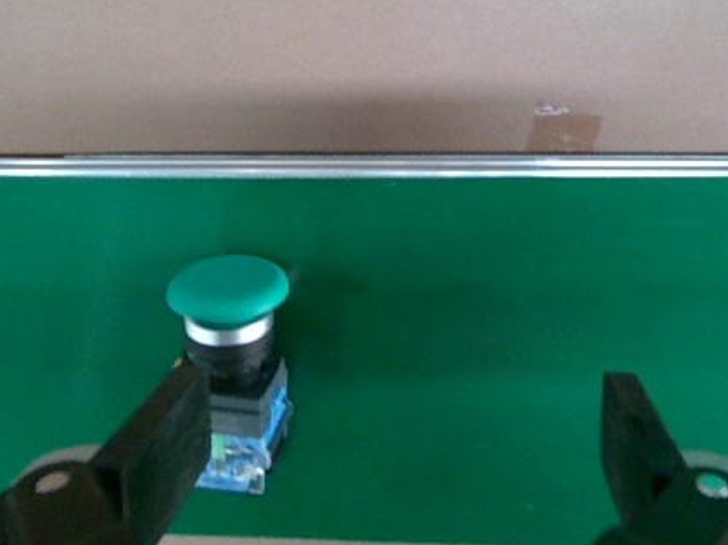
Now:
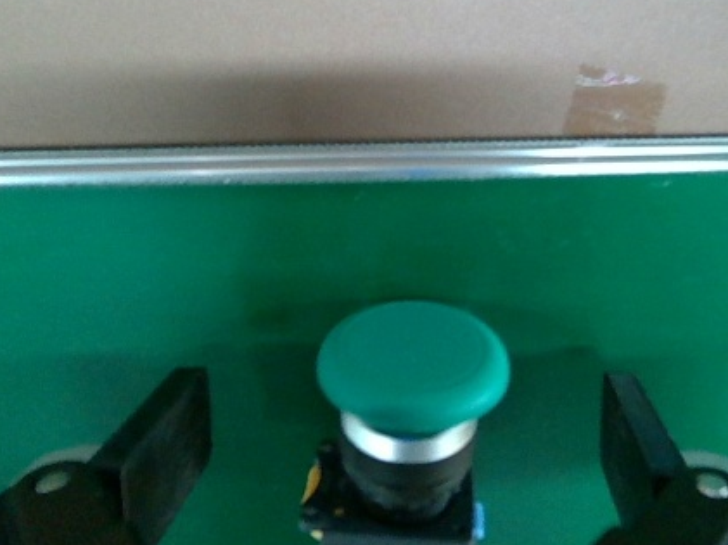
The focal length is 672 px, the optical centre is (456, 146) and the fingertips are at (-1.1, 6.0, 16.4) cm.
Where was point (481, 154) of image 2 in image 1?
[465, 163]
